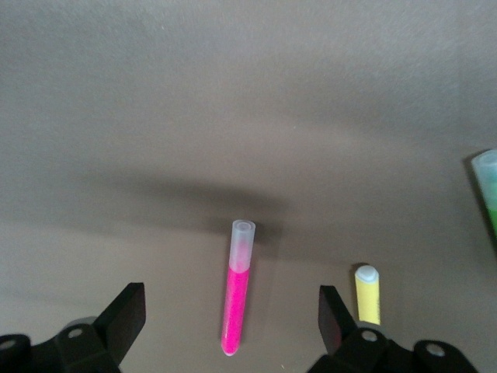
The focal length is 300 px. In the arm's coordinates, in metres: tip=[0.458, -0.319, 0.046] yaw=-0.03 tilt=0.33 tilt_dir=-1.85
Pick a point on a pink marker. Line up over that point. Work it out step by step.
Pink marker: pixel (244, 228)
Spot straight below the gripper: (241, 252)
Gap right in the picture ≈ 0.002 m
Gap up in the picture ≈ 0.017 m
Picture right, in the arm's axes = (cos(yaw), sin(yaw)) = (cos(-0.03), sin(-0.03)) = (1.000, -0.030)
Picture up, in the arm's axes = (-sin(yaw), cos(yaw)) = (0.030, 1.000)
Move = gap right × picture right + gap up × picture up = 0.002 × (1.000, -0.030) + 0.017 × (0.030, 1.000) = (0.003, 0.017) m
Goal = tip + move = (0.458, -0.319) + (0.003, 0.017) = (0.461, -0.302) m
Distance to move = √(0.003² + 0.017²) = 0.017 m
Already lined up (within 0.02 m)? 0.017 < 0.02, so yes
